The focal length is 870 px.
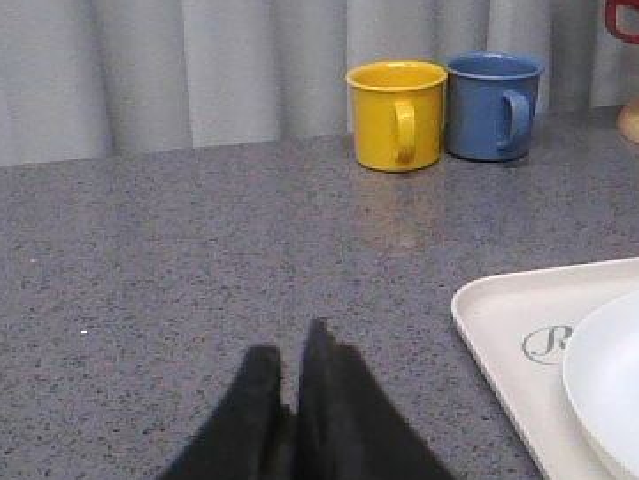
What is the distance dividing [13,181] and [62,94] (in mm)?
79

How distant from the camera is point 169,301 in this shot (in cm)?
49.7

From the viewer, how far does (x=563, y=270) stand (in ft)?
1.588

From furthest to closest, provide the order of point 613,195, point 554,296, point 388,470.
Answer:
point 613,195 > point 554,296 > point 388,470

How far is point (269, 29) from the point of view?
706 mm

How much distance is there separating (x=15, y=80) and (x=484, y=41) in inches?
15.31

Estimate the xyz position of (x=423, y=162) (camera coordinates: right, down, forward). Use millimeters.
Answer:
(80, -60, 661)

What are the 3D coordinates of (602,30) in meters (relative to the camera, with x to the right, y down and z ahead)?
(0.245, -0.181, 0.753)

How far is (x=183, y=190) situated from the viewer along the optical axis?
2.138 feet

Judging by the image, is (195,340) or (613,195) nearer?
(195,340)

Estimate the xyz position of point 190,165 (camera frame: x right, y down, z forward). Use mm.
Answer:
(-105, -60, 698)

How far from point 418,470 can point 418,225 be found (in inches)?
19.40

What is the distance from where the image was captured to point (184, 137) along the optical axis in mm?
739

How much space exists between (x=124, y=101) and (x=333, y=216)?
23.6cm

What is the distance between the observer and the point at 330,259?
0.536m

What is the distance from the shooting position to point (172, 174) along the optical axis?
2.242ft

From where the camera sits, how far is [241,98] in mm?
724

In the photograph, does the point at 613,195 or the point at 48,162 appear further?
the point at 48,162

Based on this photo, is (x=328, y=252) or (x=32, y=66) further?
(x=32, y=66)

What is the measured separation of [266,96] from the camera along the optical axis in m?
0.727

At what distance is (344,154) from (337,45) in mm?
100

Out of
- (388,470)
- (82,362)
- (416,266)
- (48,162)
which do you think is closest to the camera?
(388,470)

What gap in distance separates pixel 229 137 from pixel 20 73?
0.174m
